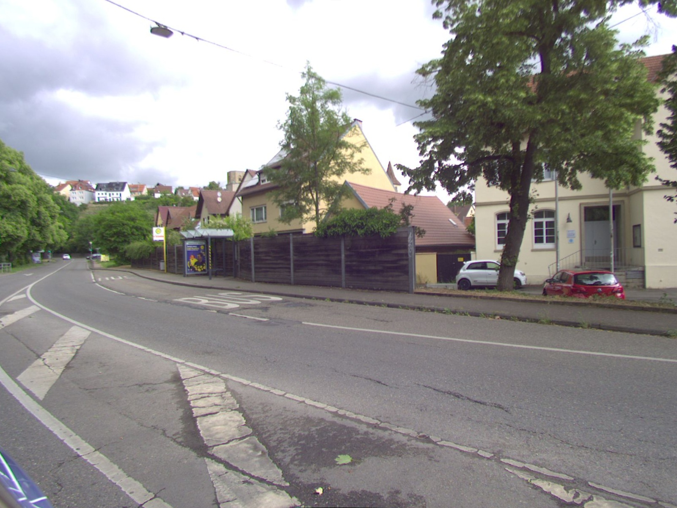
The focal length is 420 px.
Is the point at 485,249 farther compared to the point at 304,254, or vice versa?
the point at 485,249

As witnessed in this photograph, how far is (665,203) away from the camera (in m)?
19.3

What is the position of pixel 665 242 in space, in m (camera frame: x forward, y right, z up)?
(19.36, 15.00, 0.50)

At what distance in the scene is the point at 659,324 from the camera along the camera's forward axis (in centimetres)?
747

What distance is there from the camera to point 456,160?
1744 centimetres

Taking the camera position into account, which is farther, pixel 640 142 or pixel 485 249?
pixel 485 249

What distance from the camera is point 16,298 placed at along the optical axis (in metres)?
16.6

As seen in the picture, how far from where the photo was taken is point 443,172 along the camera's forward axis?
15.4 metres

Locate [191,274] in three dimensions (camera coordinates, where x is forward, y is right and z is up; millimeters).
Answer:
(26217, -9167, -1203)

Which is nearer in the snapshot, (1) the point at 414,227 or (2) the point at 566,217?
(1) the point at 414,227

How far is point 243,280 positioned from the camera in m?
21.5

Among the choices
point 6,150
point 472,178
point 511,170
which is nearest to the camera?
point 511,170

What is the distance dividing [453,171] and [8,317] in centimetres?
1424

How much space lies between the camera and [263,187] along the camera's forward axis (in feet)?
118

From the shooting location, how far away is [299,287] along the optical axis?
16.7 meters

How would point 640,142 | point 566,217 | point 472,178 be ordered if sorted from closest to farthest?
point 640,142 < point 472,178 < point 566,217

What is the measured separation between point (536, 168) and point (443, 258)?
12043 millimetres

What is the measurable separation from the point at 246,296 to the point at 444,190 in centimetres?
846

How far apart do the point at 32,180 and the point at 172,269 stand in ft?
144

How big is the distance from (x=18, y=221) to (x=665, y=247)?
60847 millimetres

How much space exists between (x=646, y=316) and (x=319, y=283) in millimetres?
10581

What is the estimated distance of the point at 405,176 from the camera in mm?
15480

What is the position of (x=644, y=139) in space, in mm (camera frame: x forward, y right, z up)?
(12328, 8941, 3265)
